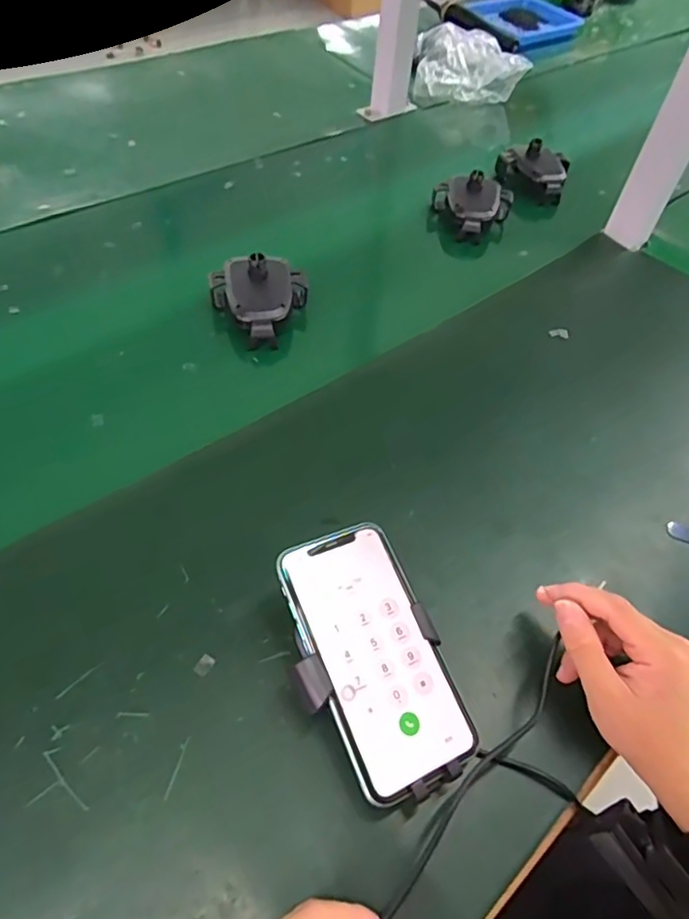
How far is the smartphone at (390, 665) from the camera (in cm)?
33.9
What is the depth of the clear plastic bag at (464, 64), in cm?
93.7
